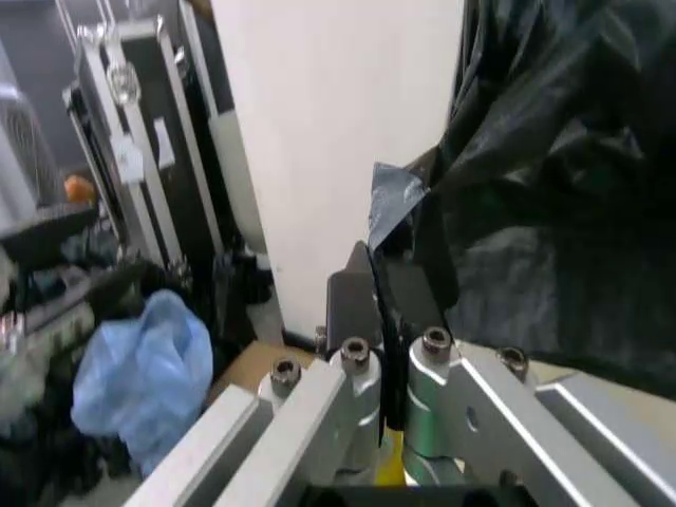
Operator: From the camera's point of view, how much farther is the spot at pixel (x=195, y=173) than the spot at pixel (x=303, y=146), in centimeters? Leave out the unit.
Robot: 49.3
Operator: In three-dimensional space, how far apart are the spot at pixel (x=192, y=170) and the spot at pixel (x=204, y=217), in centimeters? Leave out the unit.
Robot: 12.6
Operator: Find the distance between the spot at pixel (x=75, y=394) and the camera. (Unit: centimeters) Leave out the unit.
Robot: 65.3
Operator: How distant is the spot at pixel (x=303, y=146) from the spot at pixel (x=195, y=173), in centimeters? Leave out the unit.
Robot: 64.6
